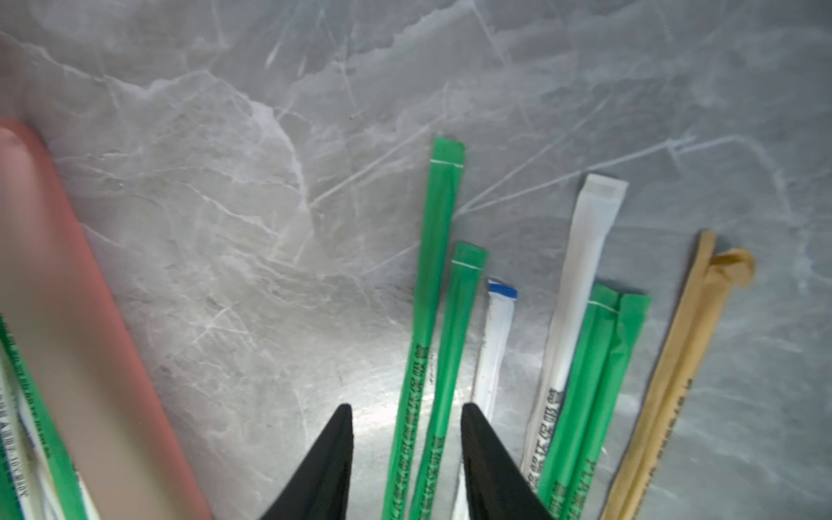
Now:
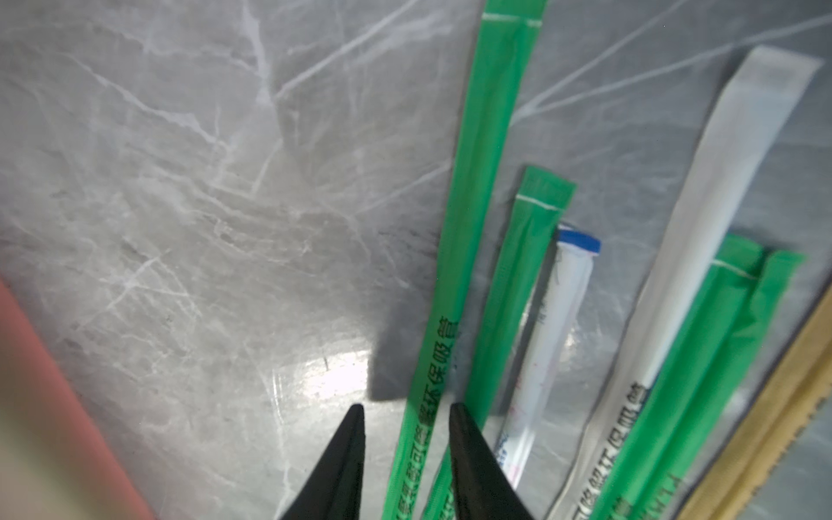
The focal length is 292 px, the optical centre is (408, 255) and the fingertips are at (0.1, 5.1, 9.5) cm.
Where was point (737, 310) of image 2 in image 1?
[611, 335]
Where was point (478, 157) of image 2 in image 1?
[433, 239]
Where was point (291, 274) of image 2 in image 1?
[317, 316]
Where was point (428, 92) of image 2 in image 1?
[402, 201]
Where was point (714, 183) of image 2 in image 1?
[583, 252]
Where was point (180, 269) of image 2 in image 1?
[244, 314]
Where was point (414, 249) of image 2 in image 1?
[398, 298]
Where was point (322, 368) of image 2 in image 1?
[338, 384]
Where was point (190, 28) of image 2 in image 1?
[260, 168]
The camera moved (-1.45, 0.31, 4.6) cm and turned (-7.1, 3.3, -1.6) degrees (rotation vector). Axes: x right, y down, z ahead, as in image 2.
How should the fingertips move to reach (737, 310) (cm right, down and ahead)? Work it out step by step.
Match in image 1: (611, 335)
Lens distortion: small
With the camera's turn undone = (611, 335) rotated by (7.1, -3.3, 1.6) degrees = (581, 300)
Disparity in x = 581 - 737 = -156 px
Pixels from centre = 581 - 408 = 173 px
Depth = (focal length * move right - pixels from centre * move ahead) / disparity = (292 * (-1.45) - 173 * 4.6) / (-156) = (-423.4 - 795.8) / (-156) = -1219.2 / (-156) = 7.8 cm
Right of the camera = (x - centre x) * depth / focal length = (737 - 408) * 7.8 / 292 = 8.8 cm
Down from the camera = (y - centre y) * depth / focal length = (310 - 255) * 7.8 / 292 = 1.5 cm
Offset = (right, down, depth) - fingertips = (8.8, 1.5, 7.8) - (0.1, 5.1, 9.5) = (8.7, -3.6, -1.7) cm
Between the fingers? no
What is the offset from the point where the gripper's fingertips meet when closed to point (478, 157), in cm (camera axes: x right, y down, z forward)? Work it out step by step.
Match in image 1: (433, 239)
Lens distortion: small
With the camera's turn undone = (433, 239) rotated by (7.1, -3.3, 1.6) degrees = (417, 203)
Disparity in x = 417 - 478 = -61 px
Pixels from centre = 417 - 408 = 9 px
Depth = (focal length * move right - pixels from centre * move ahead) / disparity = (292 * (-1.45) - 9 * 4.6) / (-61) = (-423.4 - 41.4) / (-61) = -464.8 / (-61) = 7.6 cm
Right of the camera: about 1.8 cm
Down from the camera: about -2.4 cm
Offset = (right, down, depth) - fingertips = (1.8, -2.4, 7.6) - (0.1, 5.1, 9.5) = (1.7, -7.5, -1.9) cm
Between the fingers? no
